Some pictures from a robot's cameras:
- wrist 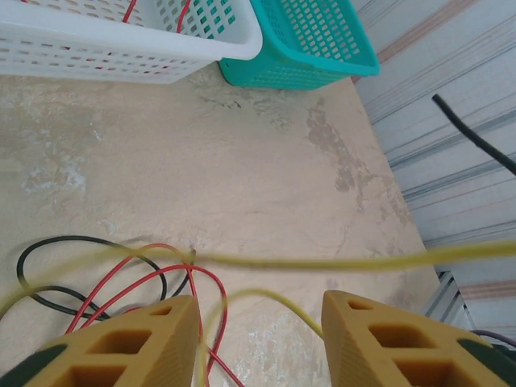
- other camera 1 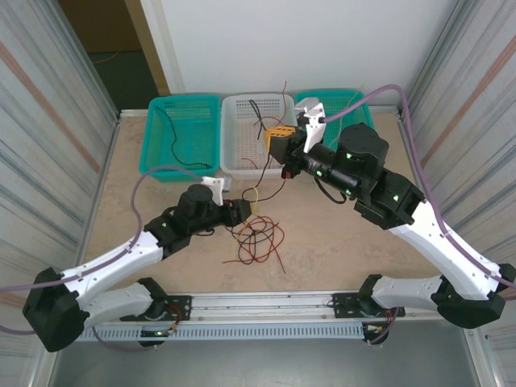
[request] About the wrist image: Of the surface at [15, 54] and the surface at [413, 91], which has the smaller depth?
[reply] In the depth comparison of the surface at [15, 54] and the surface at [413, 91], the closer one is the surface at [15, 54].
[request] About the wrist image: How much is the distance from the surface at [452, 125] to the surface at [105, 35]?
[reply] The surface at [105, 35] lies at a distance from the surface at [452, 125] of about 641 mm.
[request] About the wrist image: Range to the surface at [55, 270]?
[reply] The image puts the surface at [55, 270] at a depth of 213 mm.
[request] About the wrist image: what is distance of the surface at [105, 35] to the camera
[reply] The distance from the camera to the surface at [105, 35] is 178 mm.
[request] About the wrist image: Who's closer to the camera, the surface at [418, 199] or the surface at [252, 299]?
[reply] Of the surface at [252, 299] and the surface at [418, 199], the one nearer the lens is the surface at [252, 299].
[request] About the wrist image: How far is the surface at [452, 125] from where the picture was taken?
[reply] The z-distance from the camera to the surface at [452, 125] is 610 mm.
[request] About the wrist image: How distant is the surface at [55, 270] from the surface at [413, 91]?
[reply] The surface at [413, 91] and the surface at [55, 270] sit about 688 mm from each other.
